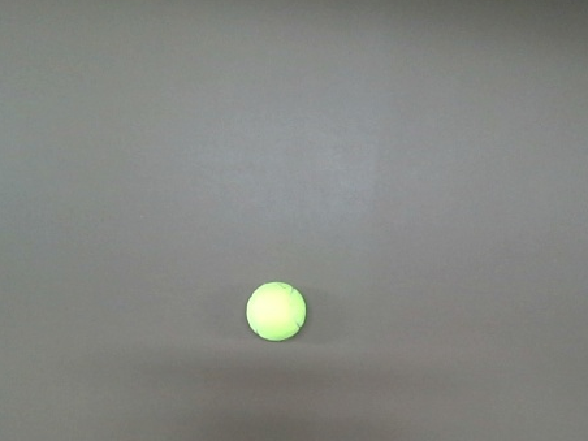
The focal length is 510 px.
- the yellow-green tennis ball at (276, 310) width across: 0.065 meters
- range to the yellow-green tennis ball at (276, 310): 0.550 meters
